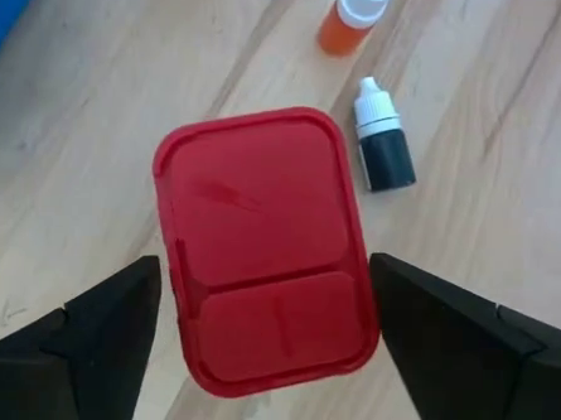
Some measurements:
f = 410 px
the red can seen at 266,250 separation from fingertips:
0.016 metres
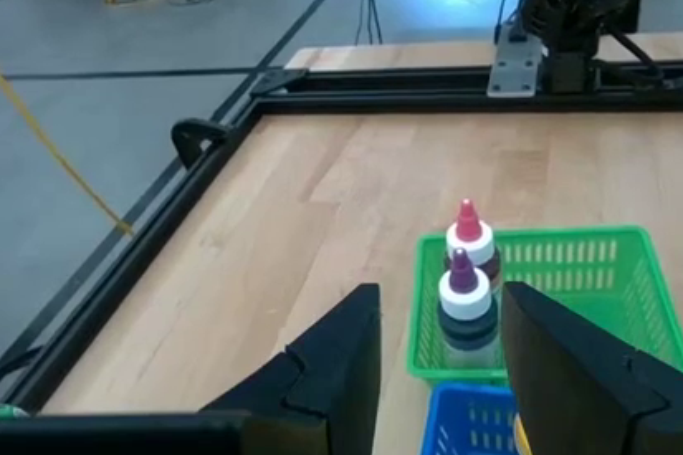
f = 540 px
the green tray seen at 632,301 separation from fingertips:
0.285 metres
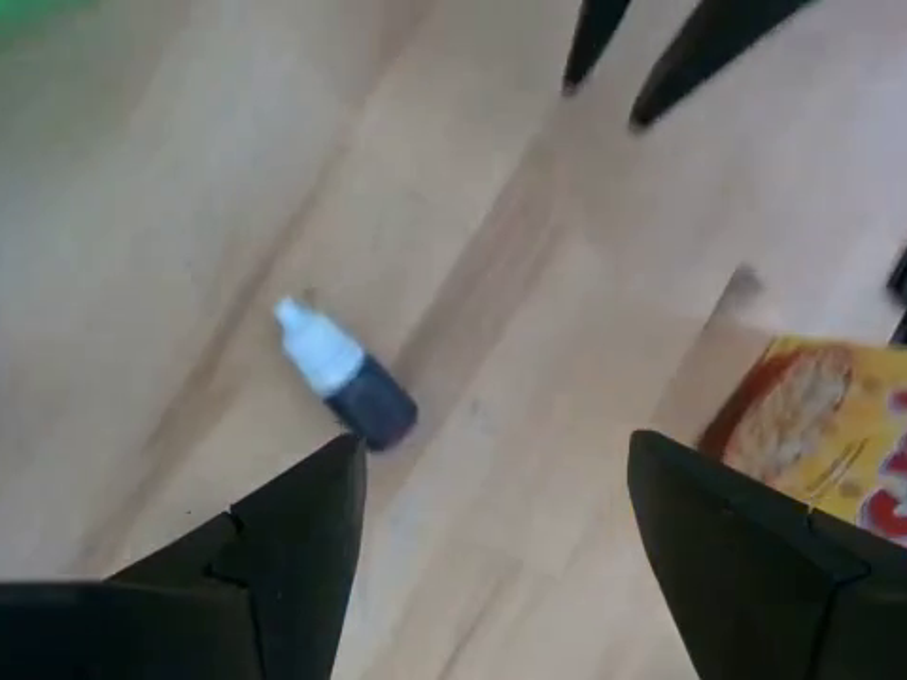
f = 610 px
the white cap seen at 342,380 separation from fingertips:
0.064 metres
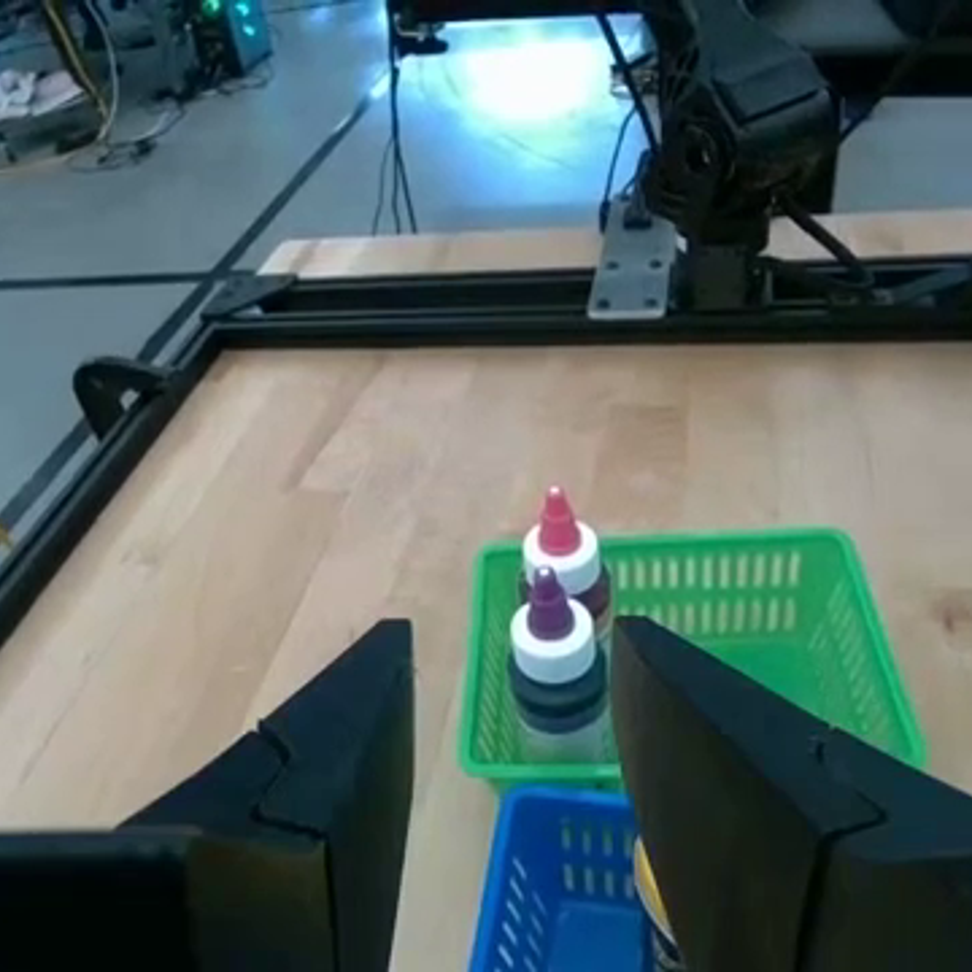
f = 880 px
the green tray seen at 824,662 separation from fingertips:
0.287 metres
